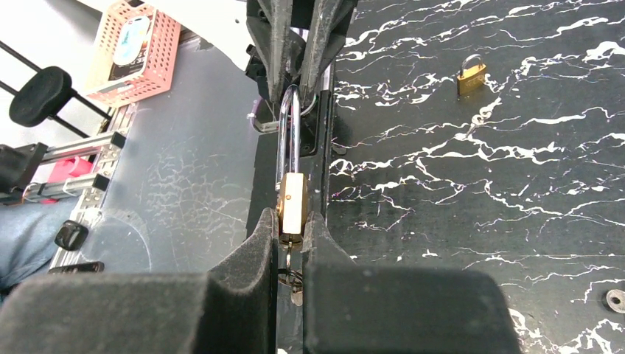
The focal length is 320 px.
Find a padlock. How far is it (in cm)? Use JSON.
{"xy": [472, 79], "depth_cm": 41.7}
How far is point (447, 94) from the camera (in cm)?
44.9
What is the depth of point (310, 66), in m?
0.154
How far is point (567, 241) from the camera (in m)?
0.321
